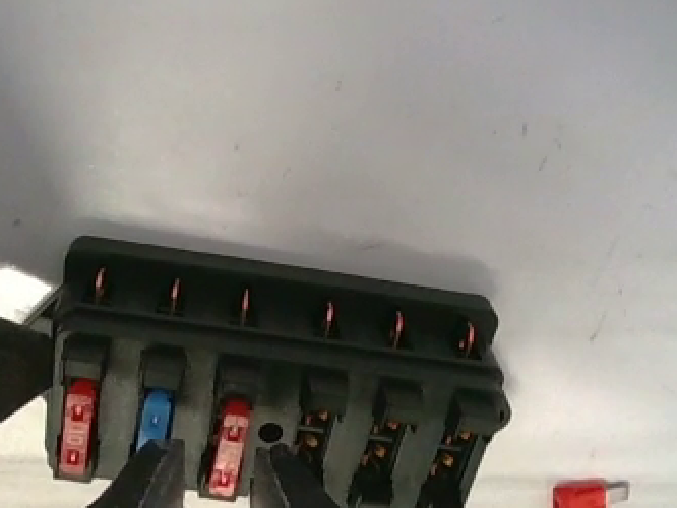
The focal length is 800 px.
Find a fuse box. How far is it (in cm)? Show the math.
Pixel: (228, 356)
Edge pixels: (55, 355), (508, 414)
Size in the image = √((508 − 55)² + (414 − 355)²) = 457 px
Real size ≈ 8.6 cm
Depth = focal length × real size ÷ size in the image = 800 × 8.6 ÷ 457 = 15.1 cm
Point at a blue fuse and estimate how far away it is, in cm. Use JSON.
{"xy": [155, 413], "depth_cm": 14.5}
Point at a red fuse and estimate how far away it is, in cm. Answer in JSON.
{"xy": [84, 393], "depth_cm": 14.2}
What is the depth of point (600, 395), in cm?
18.4
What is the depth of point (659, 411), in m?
0.187
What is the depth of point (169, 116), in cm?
15.0
